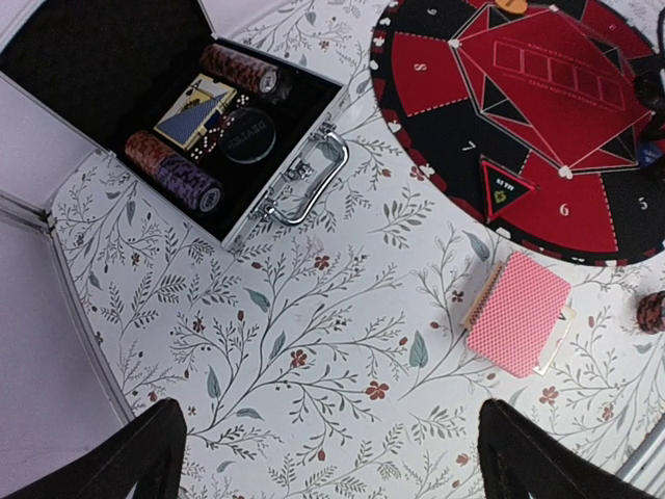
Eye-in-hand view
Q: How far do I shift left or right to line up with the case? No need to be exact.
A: From here, 0.23 meters left.
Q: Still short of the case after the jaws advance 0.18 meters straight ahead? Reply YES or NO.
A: YES
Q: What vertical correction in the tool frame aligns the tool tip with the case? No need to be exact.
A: Jog 0.13 meters up.
